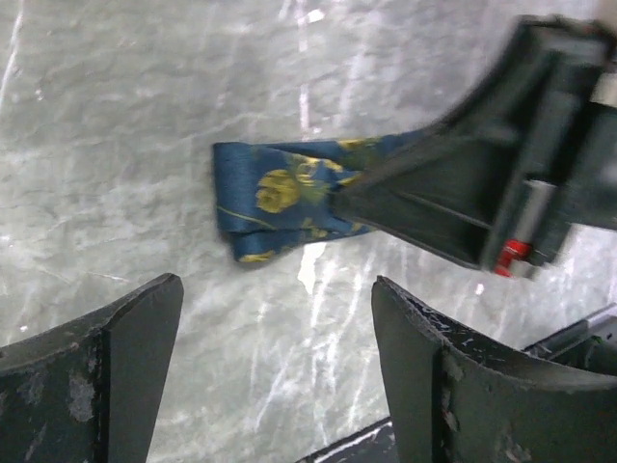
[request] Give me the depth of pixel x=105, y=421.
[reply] 8.7 cm
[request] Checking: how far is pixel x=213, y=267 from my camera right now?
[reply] 20.4 cm
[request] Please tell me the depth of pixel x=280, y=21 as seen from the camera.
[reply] 21.2 cm
